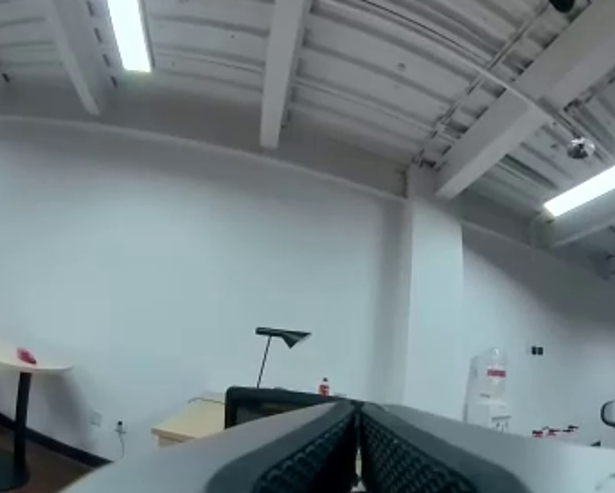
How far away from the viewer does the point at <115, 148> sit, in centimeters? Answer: about 220.7 cm
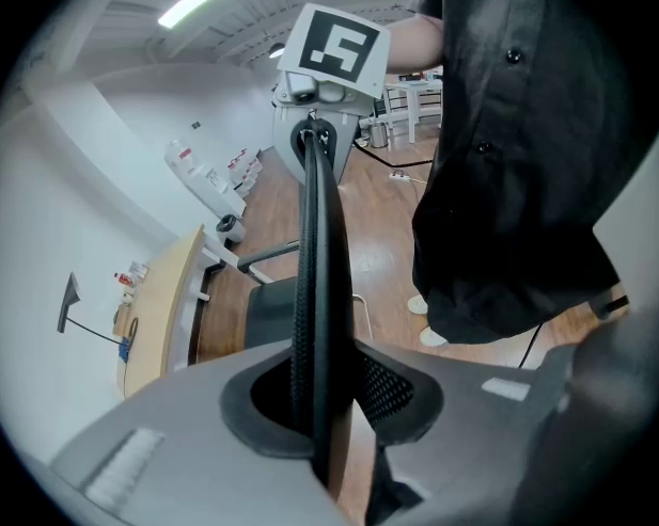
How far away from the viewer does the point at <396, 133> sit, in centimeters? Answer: about 193.5 cm
